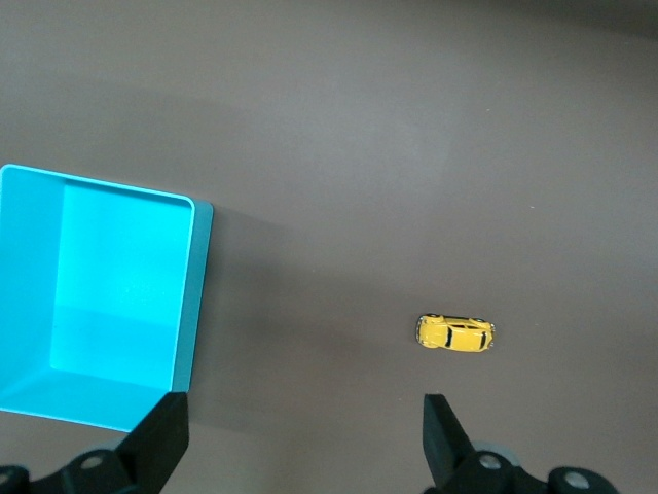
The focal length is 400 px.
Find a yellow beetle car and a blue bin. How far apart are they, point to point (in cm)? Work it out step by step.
Yellow beetle car: pixel (446, 331), depth ~ 56.1 cm
Blue bin: pixel (104, 257), depth ~ 59.3 cm
Gap in the image plane ~ 51.4 cm
Depth gap = 59.3 - 56.1 = 3.2 cm
Distance = sqrt(gap in the image plane**2 + depth gap**2) = sqrt(51.4**2 + 3.2**2) = 51.5 cm
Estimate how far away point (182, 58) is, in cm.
55.5
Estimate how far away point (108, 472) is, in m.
0.099
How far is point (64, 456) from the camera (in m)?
0.641
